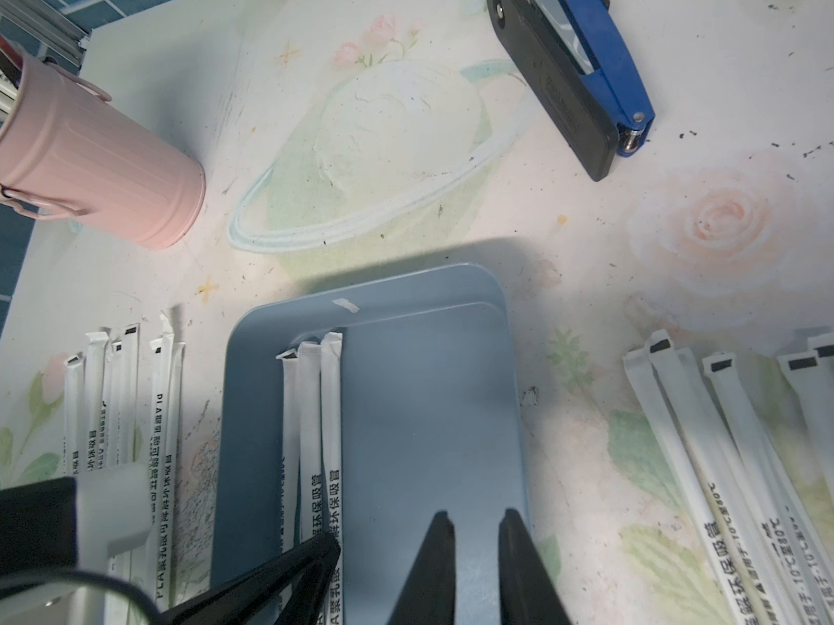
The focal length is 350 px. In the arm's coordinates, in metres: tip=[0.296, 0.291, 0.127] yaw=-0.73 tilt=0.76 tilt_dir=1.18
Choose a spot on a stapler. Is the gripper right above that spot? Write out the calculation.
Stapler: at (561, 40)
Going straight down, the gripper lands at: (528, 468)
Offset right in the image ~ 0.033 m
Offset up in the image ~ 0.243 m
Image right, in the arm's axes = (cos(yaw), sin(yaw)) = (cos(-0.73), sin(-0.73)) = (0.745, -0.667)
Image up, in the arm's axes = (-sin(yaw), cos(yaw)) = (0.667, 0.745)
Move = offset right * image right + offset up * image up = 0.033 * (0.745, -0.667) + 0.243 * (0.667, 0.745) = (0.187, 0.159) m
Goal = tip + move = (0.296, 0.291) + (0.187, 0.159) = (0.483, 0.450) m
Length of the move = sqrt(0.187**2 + 0.159**2) = 0.245 m
Lined up (within 0.02 m)? 0.245 >= 0.02, so no
